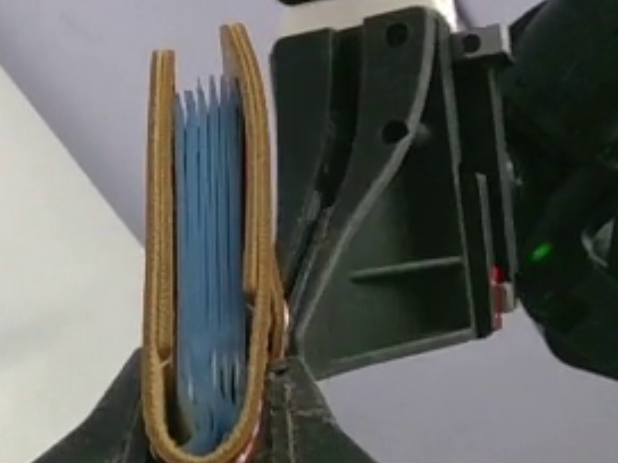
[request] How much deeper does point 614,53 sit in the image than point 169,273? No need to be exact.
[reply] Roughly 196 mm.
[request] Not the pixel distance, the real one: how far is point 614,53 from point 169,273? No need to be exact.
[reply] Roughly 245 mm.
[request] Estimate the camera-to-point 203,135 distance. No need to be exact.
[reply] Roughly 138 mm.
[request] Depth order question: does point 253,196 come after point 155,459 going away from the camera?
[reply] Yes.
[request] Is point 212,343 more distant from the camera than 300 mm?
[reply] No.
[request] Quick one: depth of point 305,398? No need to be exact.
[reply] Roughly 118 mm.
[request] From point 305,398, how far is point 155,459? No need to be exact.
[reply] Roughly 24 mm.
